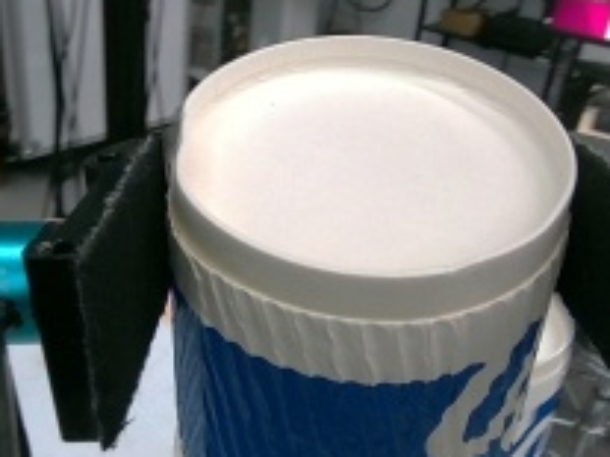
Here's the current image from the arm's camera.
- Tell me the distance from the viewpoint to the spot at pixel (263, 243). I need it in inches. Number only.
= 3.1
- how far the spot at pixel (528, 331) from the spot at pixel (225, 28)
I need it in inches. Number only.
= 133.9
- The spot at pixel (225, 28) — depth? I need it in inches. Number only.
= 129.6
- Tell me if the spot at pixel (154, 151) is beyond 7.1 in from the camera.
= No.
